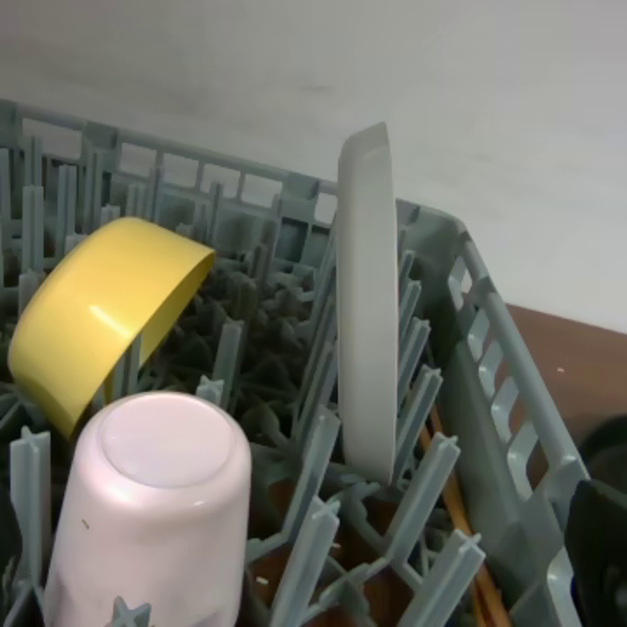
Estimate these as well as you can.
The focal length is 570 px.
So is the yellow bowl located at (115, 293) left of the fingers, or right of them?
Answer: left
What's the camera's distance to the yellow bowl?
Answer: 23.4 cm
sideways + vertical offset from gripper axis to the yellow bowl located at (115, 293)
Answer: left: 7.5 cm, then down: 2.3 cm
